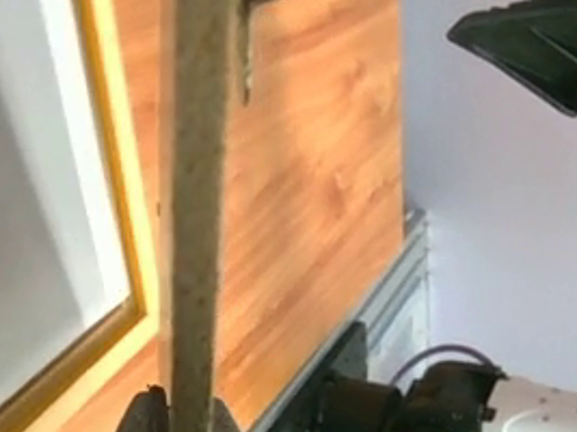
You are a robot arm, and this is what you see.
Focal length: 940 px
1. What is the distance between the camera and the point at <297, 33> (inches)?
26.6
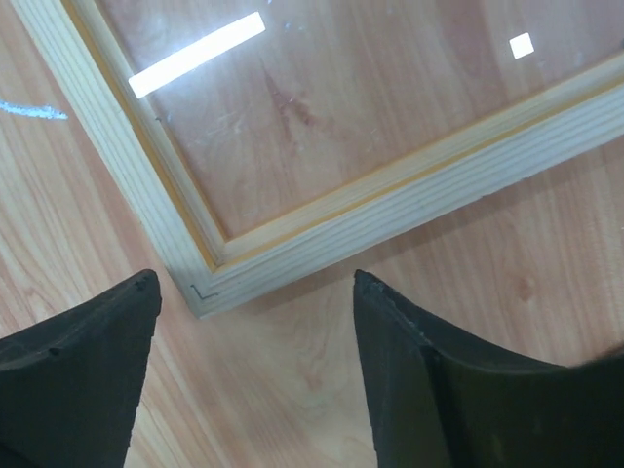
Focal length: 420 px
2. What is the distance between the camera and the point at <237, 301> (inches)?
5.7
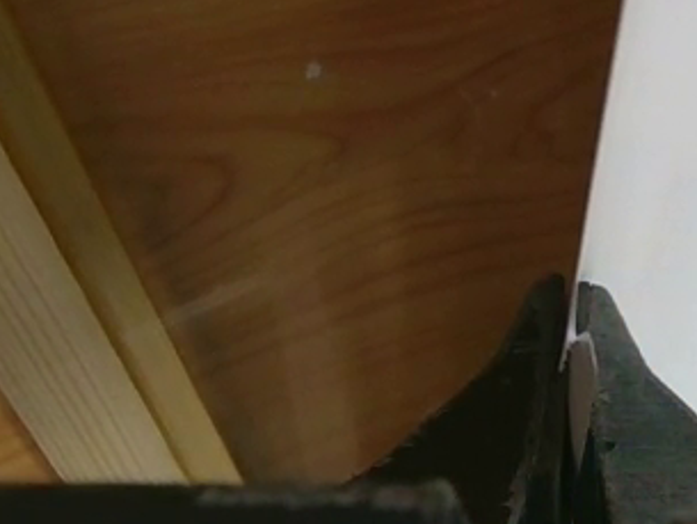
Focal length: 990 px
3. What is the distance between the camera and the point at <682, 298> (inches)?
7.9
